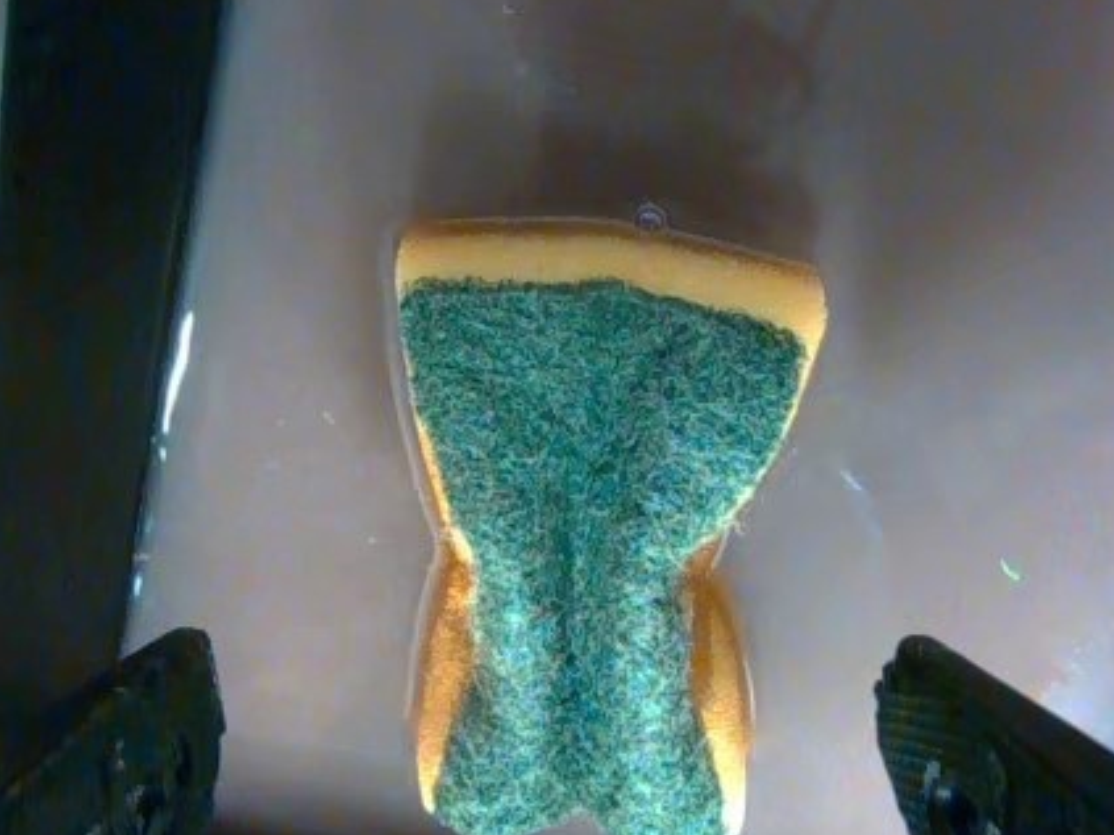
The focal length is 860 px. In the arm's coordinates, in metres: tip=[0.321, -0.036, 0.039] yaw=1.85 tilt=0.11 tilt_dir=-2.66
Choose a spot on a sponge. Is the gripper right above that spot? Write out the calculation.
Sponge: pixel (612, 343)
Spot straight below the gripper: (548, 578)
Gap right in the picture ≈ 0.007 m
Gap up in the picture ≈ 0.031 m
Picture right, in the arm's axes = (cos(yaw), sin(yaw)) = (cos(1.85), sin(1.85)) = (-0.276, 0.961)
Picture up, in the arm's axes = (-sin(yaw), cos(yaw)) = (-0.961, -0.276)
Move = gap right × picture right + gap up × picture up = 0.007 × (-0.276, 0.961) + 0.031 × (-0.961, -0.276) = (-0.032, -0.002) m
New position = tip + move = (0.321, -0.036) + (-0.032, -0.002) = (0.289, -0.038) m
Distance to move = √((-0.032)² + (-0.002)²) = 0.032 m
Lined up (within 0.02 m)? 0.032 ≥ 0.02, so no
